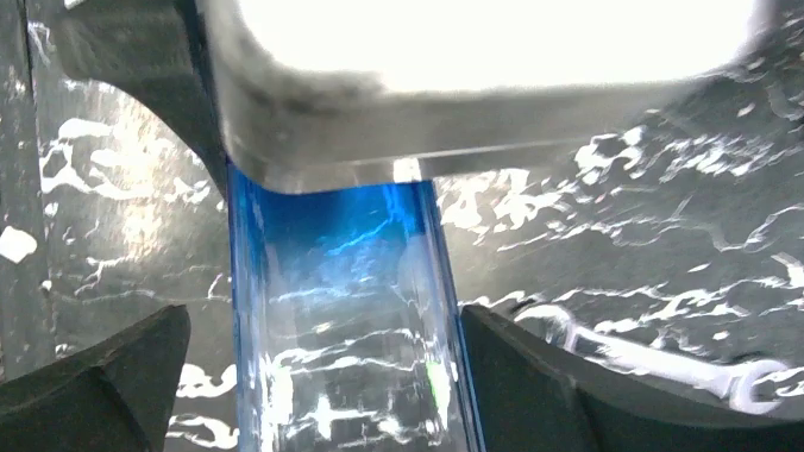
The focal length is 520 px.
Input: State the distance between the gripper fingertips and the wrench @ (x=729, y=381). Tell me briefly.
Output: I'd put it at 0.371 m.
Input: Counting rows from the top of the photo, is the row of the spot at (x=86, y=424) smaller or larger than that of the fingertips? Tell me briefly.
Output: The row number is larger for the spot at (x=86, y=424).
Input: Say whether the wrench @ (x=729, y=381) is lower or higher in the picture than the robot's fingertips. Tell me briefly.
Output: In the picture, the wrench @ (x=729, y=381) appears lower than the robot's fingertips.
